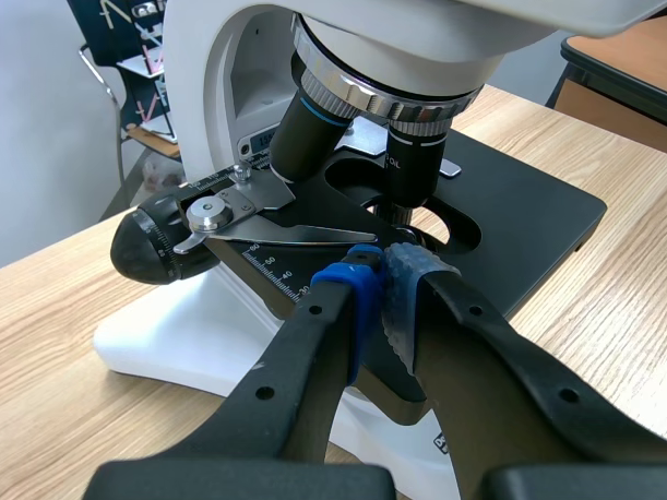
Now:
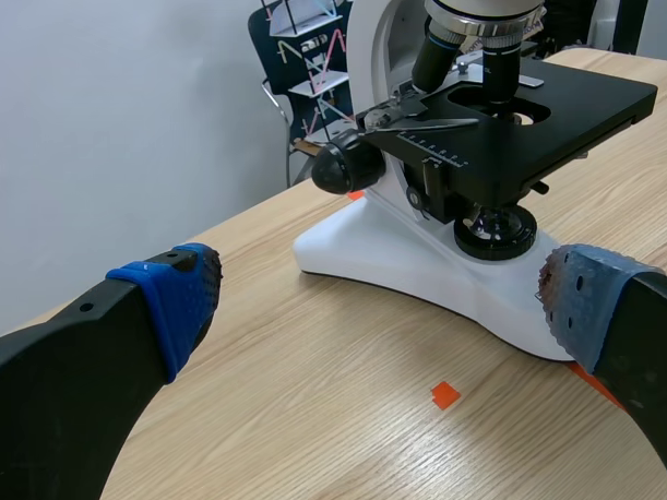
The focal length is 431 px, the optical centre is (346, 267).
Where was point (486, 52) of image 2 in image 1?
[394, 136]
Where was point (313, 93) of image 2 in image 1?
[150, 73]
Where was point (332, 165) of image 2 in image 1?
[143, 247]
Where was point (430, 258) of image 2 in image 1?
hidden
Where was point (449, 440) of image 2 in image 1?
out of view
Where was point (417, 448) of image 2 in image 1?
out of view
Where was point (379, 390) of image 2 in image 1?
out of view
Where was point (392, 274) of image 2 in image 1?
hidden
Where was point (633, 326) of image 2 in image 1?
on the gripper
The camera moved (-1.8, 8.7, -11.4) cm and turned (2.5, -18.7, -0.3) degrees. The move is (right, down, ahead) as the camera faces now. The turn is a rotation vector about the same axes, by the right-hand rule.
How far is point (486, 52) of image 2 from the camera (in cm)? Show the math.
In image 1: (394, 136)
Lens distortion: small
With the camera's turn undone = (394, 136) rotated by (-2.5, 18.7, 0.3) degrees = (547, 146)
Shift in y = 146 - 52 = 94 px
Pixels from centre = 146 - 267 = -121 px
Depth = (focal length * move down - pixels from centre * move ahead) / shift = (431 * 8.7 - (-121) * (-11.4)) / 94 = (3749.7 - 1379.4) / 94 = 2370.3 / 94 = 25.2 cm
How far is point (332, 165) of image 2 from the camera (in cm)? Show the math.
In image 1: (143, 247)
Lens distortion: small
With the camera's turn undone = (143, 247) rotated by (-2.5, 18.7, 0.3) degrees = (297, 266)
Shift in y = 266 - 165 = 101 px
Pixels from centre = 266 - 267 = -1 px
Depth = (focal length * move down - pixels from centre * move ahead) / shift = (431 * 8.7 - (-1) * (-11.4)) / 101 = (3749.7 - 11.4) / 101 = 3738.3 / 101 = 37.0 cm
